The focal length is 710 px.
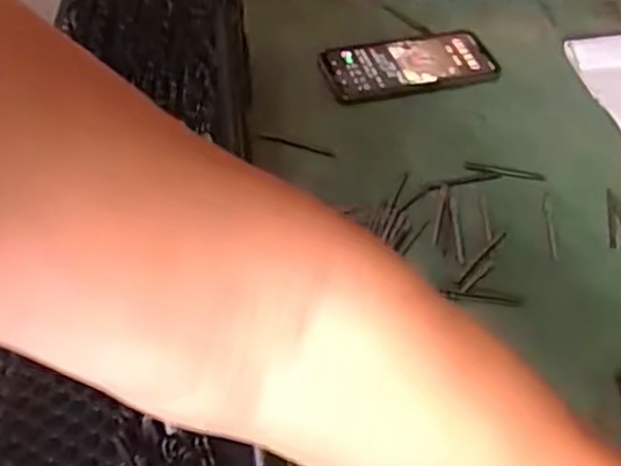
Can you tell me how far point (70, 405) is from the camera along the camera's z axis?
354 mm

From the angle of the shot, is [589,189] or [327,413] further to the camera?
[589,189]

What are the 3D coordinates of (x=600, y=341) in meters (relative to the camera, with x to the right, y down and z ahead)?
(0.197, 0.074, 0.468)

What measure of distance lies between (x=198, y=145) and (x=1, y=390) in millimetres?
215

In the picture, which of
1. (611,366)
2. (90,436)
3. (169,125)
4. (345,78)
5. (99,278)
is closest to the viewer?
(99,278)

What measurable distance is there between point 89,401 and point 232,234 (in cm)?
19.1

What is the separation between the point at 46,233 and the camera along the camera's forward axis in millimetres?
175

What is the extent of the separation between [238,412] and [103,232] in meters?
0.075

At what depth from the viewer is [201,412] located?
0.224 meters

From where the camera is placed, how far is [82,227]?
17.8 cm

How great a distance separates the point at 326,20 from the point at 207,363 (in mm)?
534

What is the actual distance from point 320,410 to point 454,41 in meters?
0.541

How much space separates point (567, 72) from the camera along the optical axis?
701mm

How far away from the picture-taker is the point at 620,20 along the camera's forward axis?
28.57 inches

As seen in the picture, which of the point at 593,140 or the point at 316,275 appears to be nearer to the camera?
the point at 316,275

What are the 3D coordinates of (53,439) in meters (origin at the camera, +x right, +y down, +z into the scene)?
(-0.118, 0.095, 0.342)

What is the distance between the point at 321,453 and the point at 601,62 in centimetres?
57.8

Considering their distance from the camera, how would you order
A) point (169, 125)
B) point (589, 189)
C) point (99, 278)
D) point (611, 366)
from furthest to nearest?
point (589, 189) > point (611, 366) > point (169, 125) > point (99, 278)

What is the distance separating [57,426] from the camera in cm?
34.7

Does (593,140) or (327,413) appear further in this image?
(593,140)

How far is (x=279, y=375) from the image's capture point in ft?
0.717

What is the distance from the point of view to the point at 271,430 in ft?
0.762

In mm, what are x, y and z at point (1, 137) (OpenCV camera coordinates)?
(-68, -21, 166)
